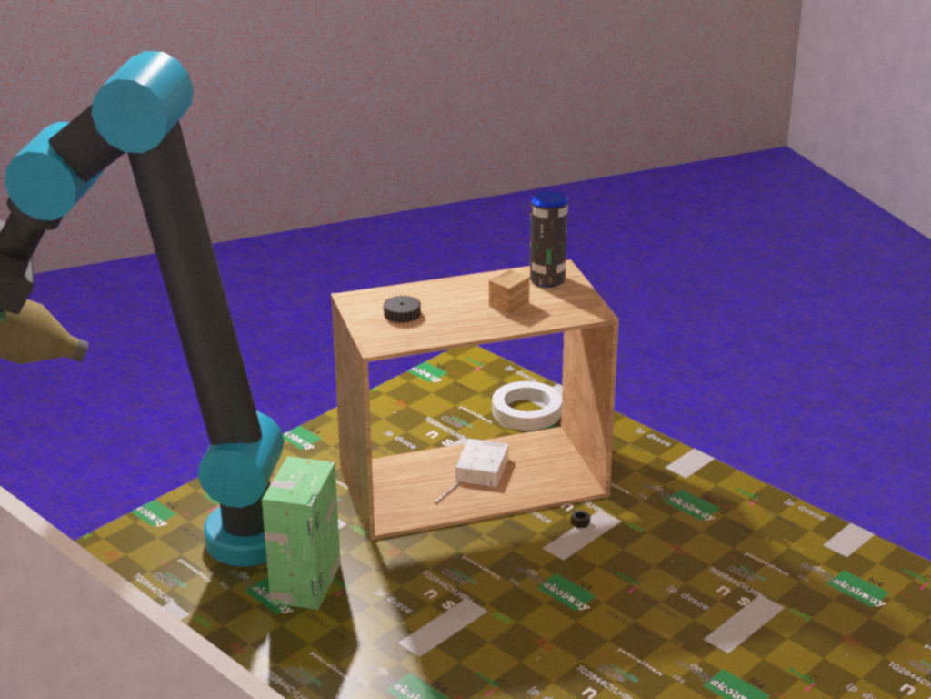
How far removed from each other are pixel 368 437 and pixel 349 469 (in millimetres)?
182

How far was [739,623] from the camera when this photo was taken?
6.766 feet

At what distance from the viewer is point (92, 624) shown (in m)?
1.675

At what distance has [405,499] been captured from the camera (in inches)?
90.63

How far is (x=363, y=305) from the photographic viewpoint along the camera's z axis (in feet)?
7.237

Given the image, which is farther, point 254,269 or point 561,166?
point 561,166

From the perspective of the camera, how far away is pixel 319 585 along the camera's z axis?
6.830 feet

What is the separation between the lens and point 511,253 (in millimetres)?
4756

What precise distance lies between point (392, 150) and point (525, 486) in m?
2.736

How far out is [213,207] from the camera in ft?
15.653

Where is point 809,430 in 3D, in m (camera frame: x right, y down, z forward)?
(0.864, 0.204, 3.876)

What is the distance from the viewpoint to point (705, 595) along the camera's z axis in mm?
2114

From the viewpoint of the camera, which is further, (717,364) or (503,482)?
(717,364)

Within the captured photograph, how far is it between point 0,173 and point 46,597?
297.2cm

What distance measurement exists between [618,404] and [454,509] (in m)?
1.761

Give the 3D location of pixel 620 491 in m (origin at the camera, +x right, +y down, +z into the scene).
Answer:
(0.234, 0.214, 2.328)

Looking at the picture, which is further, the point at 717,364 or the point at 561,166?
the point at 561,166
